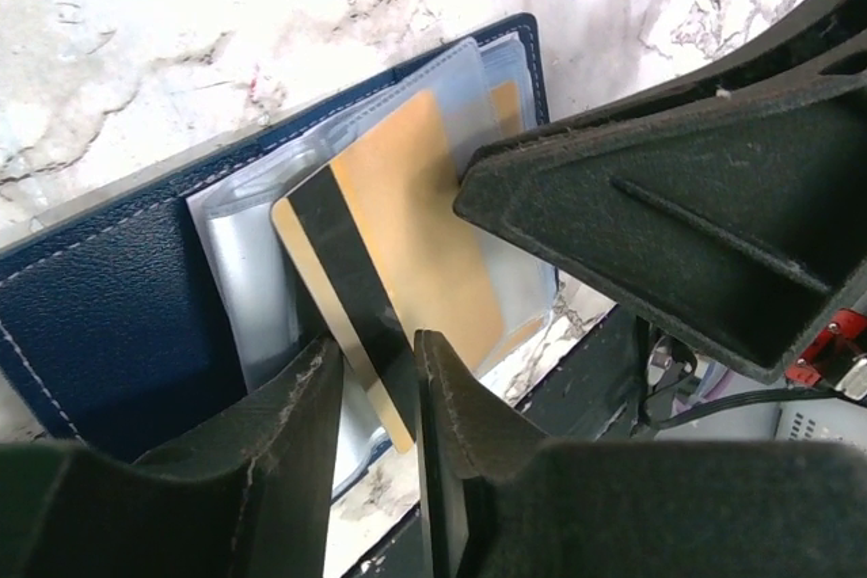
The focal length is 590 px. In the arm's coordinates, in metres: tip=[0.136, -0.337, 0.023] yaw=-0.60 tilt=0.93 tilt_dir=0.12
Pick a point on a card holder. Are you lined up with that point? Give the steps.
Card holder: at (88, 305)
Spot straight below the gripper: (370, 338)
Offset right in the picture ≈ -0.063 m
Offset up in the picture ≈ 0.025 m
Picture right, in the arm's axes = (cos(yaw), sin(yaw)) = (cos(-0.60), sin(-0.60)) = (0.825, -0.565)
Picture up, in the arm's axes = (-sin(yaw), cos(yaw)) = (0.565, 0.825)
Move = offset right × picture right + offset up × picture up = -0.063 × (0.825, -0.565) + 0.025 × (0.565, 0.825) = (-0.038, 0.056) m
Goal = tip + move = (0.136, -0.337) + (-0.038, 0.056) = (0.098, -0.281) m
Distance to move = √((-0.038)² + 0.056²) = 0.068 m
Lined up (within 0.02 m)? 0.068 ≥ 0.02, so no
